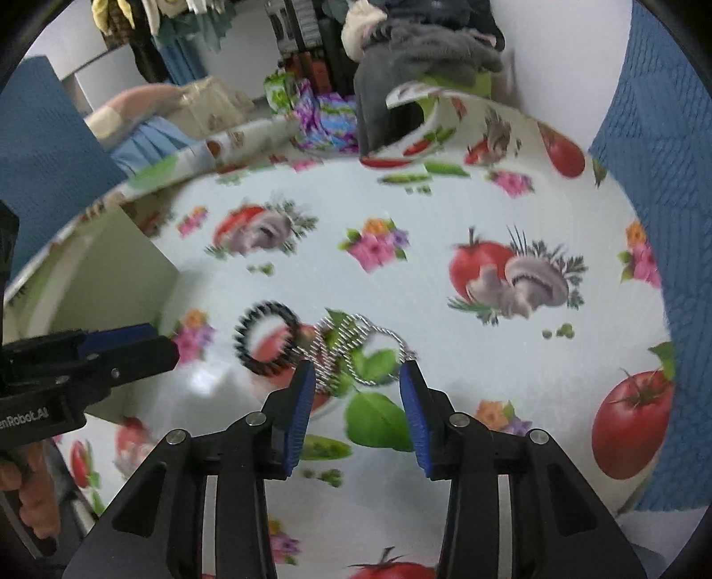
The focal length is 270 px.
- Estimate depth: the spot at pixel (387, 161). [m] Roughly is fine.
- 0.28 m.
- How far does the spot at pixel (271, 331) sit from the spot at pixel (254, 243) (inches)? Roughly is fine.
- 4 in.
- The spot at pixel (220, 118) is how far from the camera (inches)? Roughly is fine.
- 24 in.
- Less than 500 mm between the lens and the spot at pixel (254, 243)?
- Yes.
